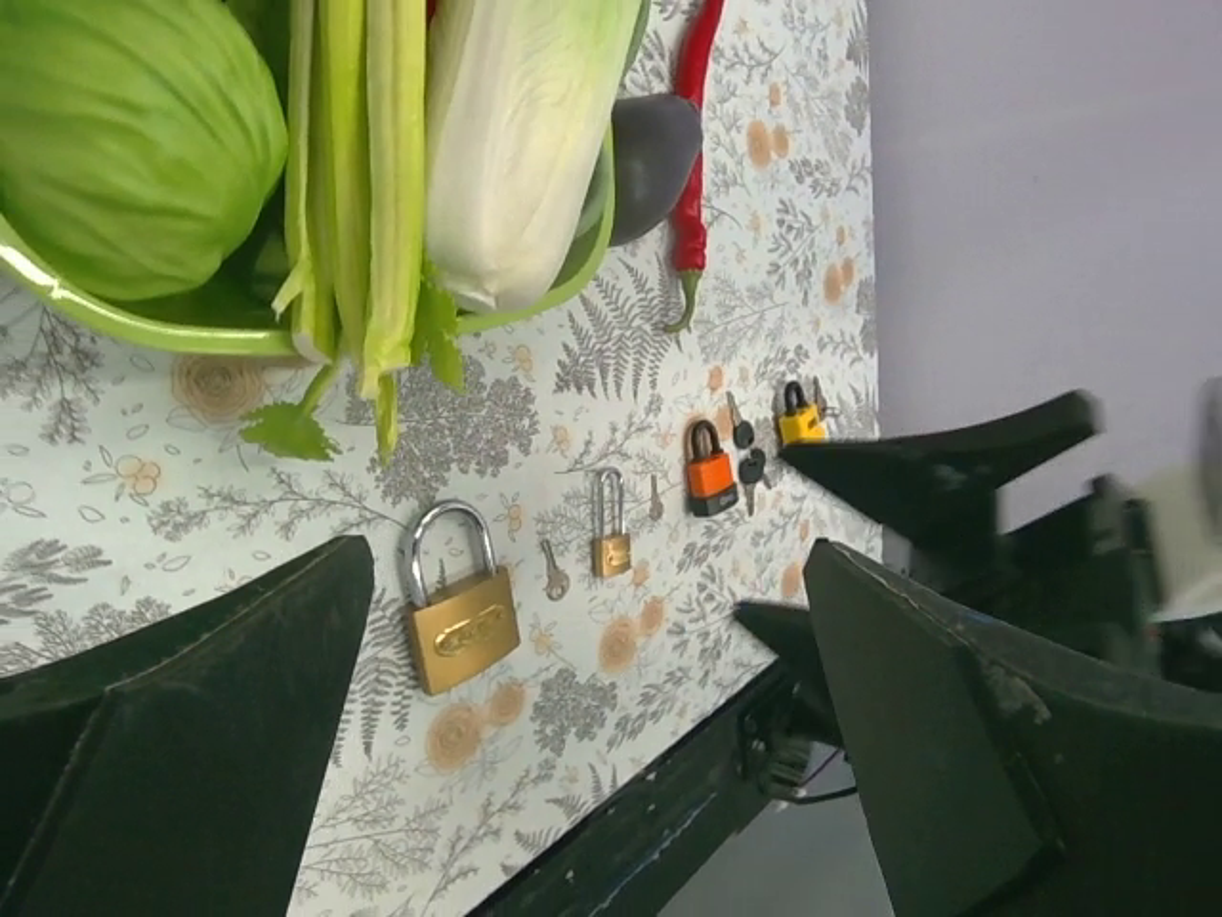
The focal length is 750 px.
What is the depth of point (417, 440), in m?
0.401
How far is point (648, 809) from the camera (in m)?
0.583
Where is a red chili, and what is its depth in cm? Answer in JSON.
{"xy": [697, 42], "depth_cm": 53.9}
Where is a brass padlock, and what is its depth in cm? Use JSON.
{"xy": [461, 625], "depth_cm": 41.1}
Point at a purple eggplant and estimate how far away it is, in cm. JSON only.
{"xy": [655, 128], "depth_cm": 42.9}
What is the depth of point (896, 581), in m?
0.117
